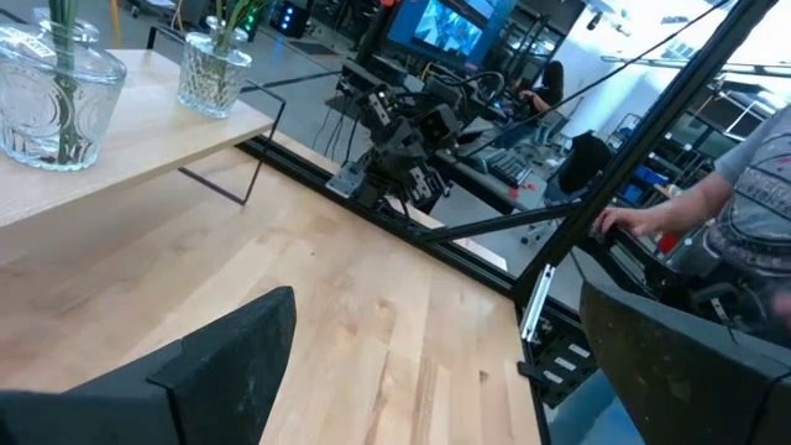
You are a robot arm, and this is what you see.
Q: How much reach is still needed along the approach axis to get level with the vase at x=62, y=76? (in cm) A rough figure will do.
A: Approx. 17 cm.
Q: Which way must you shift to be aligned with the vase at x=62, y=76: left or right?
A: Left.
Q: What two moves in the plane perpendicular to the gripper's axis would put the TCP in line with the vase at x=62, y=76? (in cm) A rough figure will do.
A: 22 cm left and 6 cm up.
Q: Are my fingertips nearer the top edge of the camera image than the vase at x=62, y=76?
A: No.
